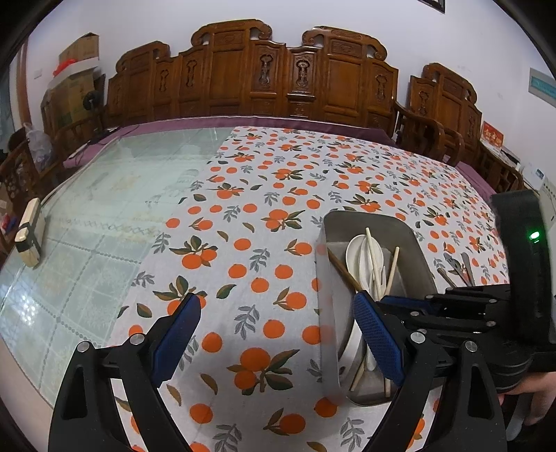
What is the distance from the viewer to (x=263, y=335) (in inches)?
7.68

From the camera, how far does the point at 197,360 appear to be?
170 mm

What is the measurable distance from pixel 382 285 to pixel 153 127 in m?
1.402

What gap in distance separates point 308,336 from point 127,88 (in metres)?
1.870

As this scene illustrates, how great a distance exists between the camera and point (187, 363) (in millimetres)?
166

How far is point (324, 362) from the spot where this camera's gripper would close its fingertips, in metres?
0.096

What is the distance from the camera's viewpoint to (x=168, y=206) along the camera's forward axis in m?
0.329

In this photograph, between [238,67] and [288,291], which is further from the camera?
[238,67]

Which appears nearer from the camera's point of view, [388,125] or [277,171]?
[277,171]

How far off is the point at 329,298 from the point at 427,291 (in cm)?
12.0

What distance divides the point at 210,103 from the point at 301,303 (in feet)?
4.400

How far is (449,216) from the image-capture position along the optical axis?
1.185 ft

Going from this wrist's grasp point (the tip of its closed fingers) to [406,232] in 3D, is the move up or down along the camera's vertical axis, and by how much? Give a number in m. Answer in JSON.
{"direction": "up", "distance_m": 0.040}

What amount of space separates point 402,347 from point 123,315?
0.861 feet

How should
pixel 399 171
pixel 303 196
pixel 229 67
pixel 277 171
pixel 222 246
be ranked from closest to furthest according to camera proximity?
pixel 222 246 < pixel 303 196 < pixel 277 171 < pixel 399 171 < pixel 229 67

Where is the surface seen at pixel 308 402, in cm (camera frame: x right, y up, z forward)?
(2.7, -14.9, 14.8)

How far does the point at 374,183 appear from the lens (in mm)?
414

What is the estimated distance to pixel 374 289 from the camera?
0.221 metres

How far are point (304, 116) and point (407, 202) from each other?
3.231 ft

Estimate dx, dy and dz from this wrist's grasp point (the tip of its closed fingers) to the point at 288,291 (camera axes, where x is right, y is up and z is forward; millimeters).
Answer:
(12, -26, 101)

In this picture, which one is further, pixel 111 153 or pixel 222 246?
pixel 111 153

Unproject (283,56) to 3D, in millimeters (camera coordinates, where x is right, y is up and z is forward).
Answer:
(34, 1064, 935)

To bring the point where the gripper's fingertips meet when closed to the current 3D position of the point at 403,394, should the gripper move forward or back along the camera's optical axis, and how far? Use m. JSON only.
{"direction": "back", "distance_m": 0.088}

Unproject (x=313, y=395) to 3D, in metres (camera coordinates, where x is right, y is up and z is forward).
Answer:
(0.032, -0.144, 0.153)

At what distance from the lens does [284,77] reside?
1.006 metres

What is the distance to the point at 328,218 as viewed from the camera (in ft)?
0.807

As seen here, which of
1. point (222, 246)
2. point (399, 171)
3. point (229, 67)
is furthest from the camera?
point (229, 67)
